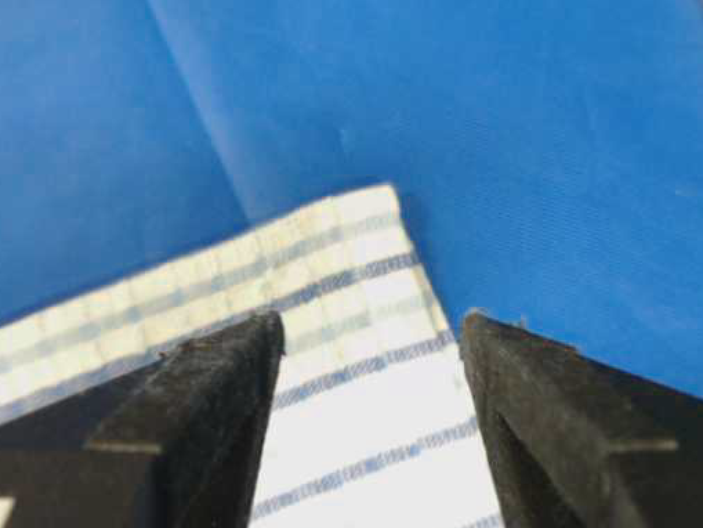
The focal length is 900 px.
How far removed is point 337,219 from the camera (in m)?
0.27

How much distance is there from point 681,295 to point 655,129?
57mm

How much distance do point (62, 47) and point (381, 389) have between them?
0.478ft

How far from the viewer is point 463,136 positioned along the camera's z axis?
11.48 inches

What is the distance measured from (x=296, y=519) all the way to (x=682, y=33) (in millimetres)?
209

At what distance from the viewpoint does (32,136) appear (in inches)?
10.84

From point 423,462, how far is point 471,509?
0.02 metres

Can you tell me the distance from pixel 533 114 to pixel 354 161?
6.3 centimetres

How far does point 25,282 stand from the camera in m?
0.26

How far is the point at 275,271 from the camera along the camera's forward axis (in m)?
0.27

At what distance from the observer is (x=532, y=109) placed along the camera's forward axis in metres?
0.30

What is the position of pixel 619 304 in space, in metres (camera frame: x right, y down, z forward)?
(0.084, 0.013, 0.282)

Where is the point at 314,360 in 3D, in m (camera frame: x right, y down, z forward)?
(-0.011, 0.028, 0.262)

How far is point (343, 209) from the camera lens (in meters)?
0.27

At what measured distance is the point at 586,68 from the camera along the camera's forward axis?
0.30 meters

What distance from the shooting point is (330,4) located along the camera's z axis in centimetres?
29.9

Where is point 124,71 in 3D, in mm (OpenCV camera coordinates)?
(-71, -60, 285)

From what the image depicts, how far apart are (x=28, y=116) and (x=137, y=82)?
1.36 inches
